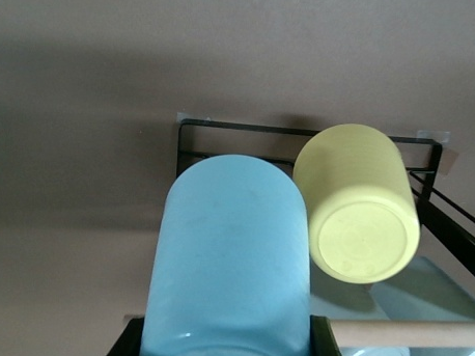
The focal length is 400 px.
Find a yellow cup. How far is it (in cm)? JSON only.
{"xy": [350, 173], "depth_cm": 22.1}
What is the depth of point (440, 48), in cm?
33.2
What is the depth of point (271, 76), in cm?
32.6
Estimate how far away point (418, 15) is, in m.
0.320
